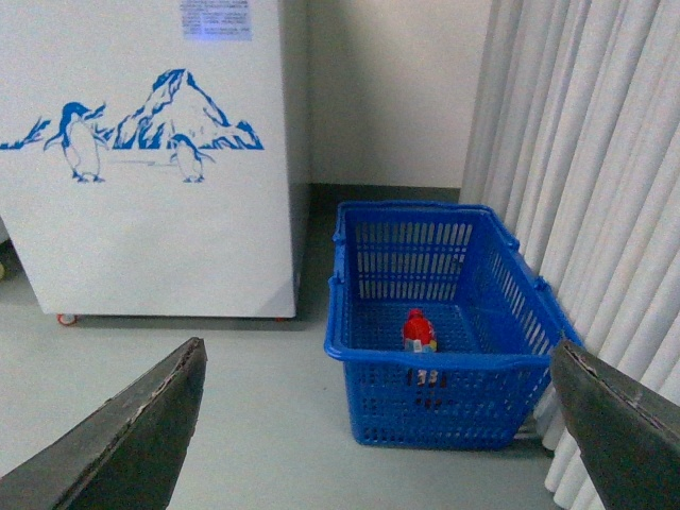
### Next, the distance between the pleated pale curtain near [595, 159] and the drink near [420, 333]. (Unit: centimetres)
Approx. 44.8 centimetres

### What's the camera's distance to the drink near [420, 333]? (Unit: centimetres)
Approx. 84.6 centimetres

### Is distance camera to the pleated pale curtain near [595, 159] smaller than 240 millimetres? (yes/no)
No

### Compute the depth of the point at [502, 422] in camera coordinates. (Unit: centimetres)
Approx. 65.8 centimetres

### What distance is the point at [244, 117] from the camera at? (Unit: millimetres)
Approx. 681 millimetres

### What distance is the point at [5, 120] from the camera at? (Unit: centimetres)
Approx. 67.3 centimetres

